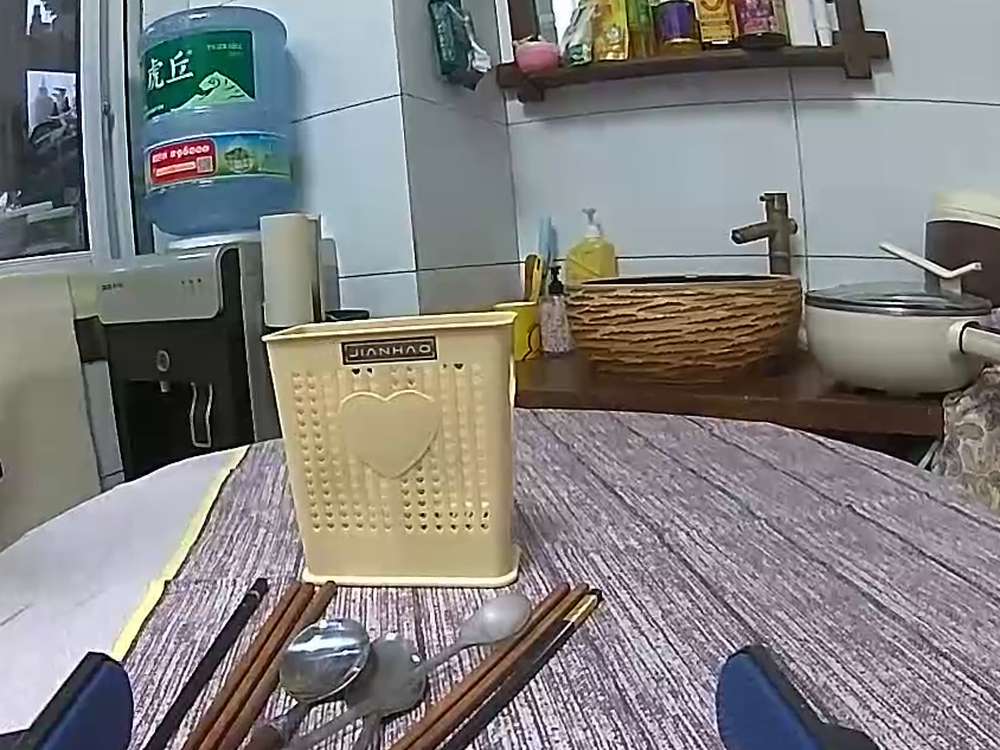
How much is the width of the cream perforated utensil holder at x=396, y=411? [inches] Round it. Probably around 5 inches.
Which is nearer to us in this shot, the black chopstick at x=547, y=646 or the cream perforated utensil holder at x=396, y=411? The black chopstick is nearer.
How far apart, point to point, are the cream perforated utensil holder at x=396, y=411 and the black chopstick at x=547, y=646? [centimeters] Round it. Straight line: 15 centimeters.
